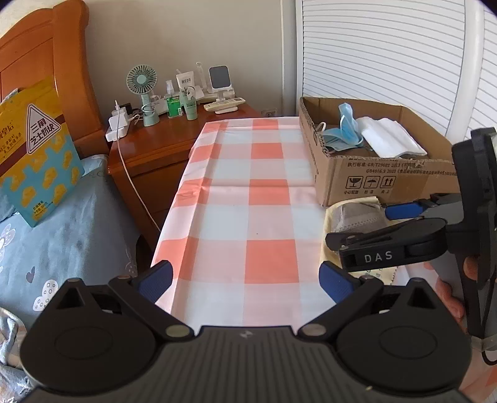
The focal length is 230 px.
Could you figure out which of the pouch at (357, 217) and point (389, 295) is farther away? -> the pouch at (357, 217)
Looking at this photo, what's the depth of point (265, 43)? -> about 83.2 cm
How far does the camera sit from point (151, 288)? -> about 10.8 cm
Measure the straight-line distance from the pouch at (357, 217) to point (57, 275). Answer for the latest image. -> about 52.3 cm
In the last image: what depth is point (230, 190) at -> about 32.7 cm
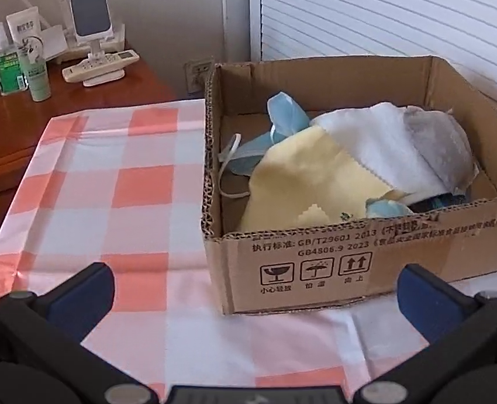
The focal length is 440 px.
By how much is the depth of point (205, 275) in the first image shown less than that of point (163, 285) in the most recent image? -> 7.8 cm
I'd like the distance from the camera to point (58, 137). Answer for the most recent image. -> about 46.7 cm
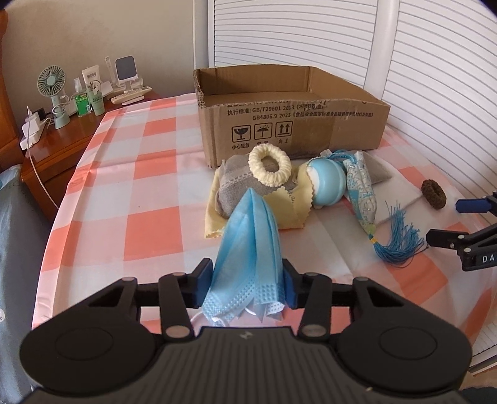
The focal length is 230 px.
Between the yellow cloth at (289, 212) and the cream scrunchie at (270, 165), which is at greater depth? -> the cream scrunchie
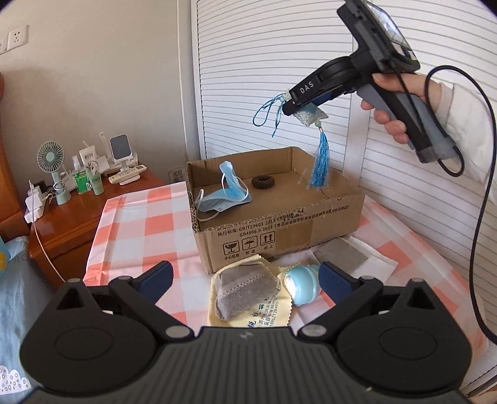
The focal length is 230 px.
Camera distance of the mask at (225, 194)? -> about 40.9 cm
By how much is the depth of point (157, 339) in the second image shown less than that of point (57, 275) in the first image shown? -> 5.1 cm
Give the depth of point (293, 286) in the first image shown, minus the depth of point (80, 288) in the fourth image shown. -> 14.8 cm
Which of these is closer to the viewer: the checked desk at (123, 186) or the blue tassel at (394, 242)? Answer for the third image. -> the blue tassel
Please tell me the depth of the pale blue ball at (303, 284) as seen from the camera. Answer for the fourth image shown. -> about 24.0 cm
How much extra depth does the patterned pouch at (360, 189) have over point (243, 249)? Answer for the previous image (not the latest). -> about 5.1 cm
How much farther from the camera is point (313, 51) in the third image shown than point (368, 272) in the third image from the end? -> 25.2 cm
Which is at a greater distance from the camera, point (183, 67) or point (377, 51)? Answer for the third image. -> point (183, 67)
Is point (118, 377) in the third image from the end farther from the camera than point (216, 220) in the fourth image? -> no
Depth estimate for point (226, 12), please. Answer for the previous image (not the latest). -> about 67.5 cm
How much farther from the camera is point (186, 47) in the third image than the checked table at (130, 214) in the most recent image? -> 39.2 cm
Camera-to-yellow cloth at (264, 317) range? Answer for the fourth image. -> about 24.1 cm
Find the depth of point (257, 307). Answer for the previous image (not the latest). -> about 12.3 cm
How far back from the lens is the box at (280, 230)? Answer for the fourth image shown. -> about 29.8 cm
